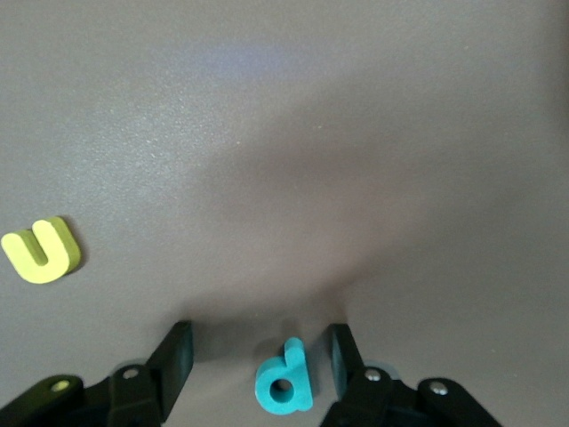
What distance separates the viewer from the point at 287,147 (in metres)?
0.137

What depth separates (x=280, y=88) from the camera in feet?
0.435

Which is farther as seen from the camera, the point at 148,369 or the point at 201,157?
the point at 201,157

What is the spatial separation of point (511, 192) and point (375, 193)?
55mm

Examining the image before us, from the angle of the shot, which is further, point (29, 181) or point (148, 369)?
point (29, 181)

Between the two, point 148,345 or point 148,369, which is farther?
point 148,345

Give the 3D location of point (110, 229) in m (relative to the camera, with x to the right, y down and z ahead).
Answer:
(-0.074, 0.006, 0.144)

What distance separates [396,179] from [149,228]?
0.103m

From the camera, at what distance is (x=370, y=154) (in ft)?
0.448

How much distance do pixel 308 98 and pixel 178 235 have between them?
0.252ft

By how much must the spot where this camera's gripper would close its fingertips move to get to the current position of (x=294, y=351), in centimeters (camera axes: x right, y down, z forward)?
(1.4, -0.2, -1.8)

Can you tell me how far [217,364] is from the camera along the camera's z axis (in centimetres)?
15.5

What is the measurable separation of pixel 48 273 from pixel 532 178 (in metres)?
0.201

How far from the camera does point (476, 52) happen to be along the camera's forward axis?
12.9 cm

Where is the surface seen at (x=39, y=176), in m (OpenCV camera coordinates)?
(-0.102, -0.016, 0.140)

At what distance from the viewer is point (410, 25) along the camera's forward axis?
12.8 cm

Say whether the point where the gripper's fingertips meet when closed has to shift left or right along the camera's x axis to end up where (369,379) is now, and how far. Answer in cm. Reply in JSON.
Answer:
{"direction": "right", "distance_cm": 3.7}

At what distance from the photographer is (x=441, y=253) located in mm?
144

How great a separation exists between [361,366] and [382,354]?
0.129 ft

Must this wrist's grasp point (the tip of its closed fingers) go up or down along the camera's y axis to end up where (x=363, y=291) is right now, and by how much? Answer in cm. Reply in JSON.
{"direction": "up", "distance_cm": 2.7}

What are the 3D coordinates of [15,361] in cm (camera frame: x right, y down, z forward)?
(-12.4, 6.7, 15.7)

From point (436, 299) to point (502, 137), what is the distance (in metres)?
0.071

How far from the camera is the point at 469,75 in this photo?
0.131 metres

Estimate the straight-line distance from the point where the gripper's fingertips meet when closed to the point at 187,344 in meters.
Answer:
0.036

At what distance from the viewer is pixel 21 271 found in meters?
0.140
